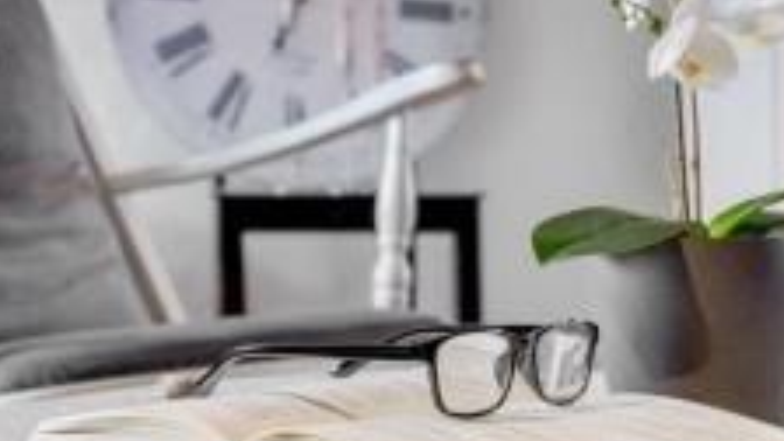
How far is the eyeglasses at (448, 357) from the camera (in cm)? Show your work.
Edge pixels: (175, 384), (592, 373)
Physical span ≈ 22.9 cm
Span in the image = √((592 - 175)² + (384 - 373)²) = 417 px
Focal length ≈ 2390 px
Distance from the camera = focal length × physical span / span in the image = 2390 × 22.9 / 417 = 131.2 cm
